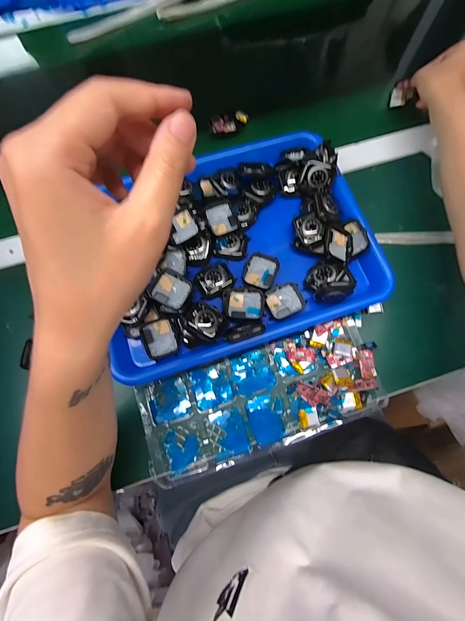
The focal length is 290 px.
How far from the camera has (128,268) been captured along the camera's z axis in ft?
0.404

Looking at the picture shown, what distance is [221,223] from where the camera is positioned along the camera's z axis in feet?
1.153

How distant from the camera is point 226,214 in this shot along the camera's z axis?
35.4 centimetres

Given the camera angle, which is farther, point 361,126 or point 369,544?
point 361,126

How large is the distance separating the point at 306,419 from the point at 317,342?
86 mm

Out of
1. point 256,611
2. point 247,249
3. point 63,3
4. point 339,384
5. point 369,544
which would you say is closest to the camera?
point 256,611

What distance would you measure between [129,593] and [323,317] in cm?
29.0

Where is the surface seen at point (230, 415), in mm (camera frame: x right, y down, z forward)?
(-2, 117, 320)

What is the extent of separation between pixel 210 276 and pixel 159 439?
0.621 ft

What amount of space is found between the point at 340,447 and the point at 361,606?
241 millimetres

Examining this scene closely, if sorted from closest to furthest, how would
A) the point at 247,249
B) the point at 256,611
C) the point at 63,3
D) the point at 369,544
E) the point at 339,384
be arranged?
the point at 256,611 < the point at 369,544 < the point at 339,384 < the point at 247,249 < the point at 63,3

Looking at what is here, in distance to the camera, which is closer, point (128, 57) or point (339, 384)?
point (339, 384)

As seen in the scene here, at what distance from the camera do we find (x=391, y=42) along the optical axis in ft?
2.788

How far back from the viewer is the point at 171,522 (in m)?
0.470

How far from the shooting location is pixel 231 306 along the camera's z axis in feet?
1.066

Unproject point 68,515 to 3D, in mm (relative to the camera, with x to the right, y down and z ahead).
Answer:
(-123, 154, 215)

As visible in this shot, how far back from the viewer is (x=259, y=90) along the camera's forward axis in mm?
904

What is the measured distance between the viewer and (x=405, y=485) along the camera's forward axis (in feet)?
0.827

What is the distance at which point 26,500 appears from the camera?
0.720 ft

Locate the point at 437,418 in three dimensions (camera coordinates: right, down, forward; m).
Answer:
(0.489, 0.258, 0.686)

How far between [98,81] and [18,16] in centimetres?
65.7

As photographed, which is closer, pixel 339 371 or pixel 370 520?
pixel 370 520

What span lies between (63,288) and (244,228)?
27.0 centimetres
